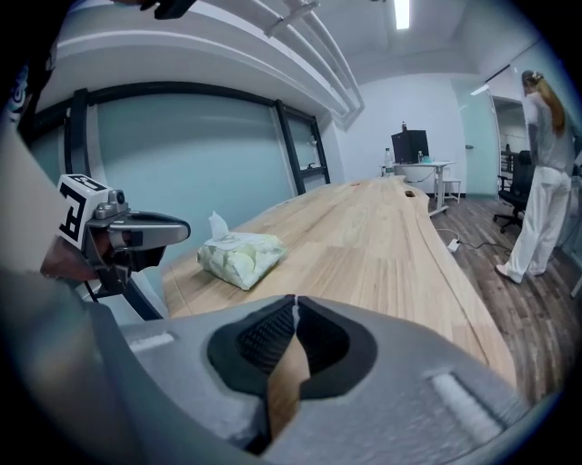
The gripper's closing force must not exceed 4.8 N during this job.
depth from camera for the surface at 304,138
Give it in meters. Return JSON. Answer: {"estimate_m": 1.77}
Which is the more faraway one, the surface at 395,189 or the surface at 338,124? Return JSON. Answer: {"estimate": "surface at 338,124"}
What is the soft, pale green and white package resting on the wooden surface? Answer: It is a pack of tissues.
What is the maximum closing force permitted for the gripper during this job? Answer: The maximum permitted closing force is 4.8 N.
Estimate the distance that separates the white wipe at 217,224 and the surface at 188,219. Give it in meters. Return JSON. Answer: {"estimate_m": 0.71}
Need depth of the white wipe at 217,224 from the camera. Give it in meters. Return JSON. Answer: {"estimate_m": 0.25}
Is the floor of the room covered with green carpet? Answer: No, the floor has a brown wood-look surface.
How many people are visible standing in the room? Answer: One person
